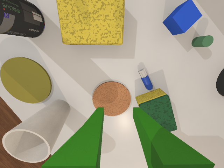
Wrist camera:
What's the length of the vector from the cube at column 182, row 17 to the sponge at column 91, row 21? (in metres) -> approx. 0.133m
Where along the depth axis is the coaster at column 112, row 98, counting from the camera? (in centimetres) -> approx. 21.8cm
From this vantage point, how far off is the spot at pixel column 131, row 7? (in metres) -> approx. 0.165m
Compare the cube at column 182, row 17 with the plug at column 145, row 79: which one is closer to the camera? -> the cube
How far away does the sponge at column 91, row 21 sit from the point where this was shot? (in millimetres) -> approx. 148mm
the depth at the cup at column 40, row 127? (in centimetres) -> approx. 14.2cm
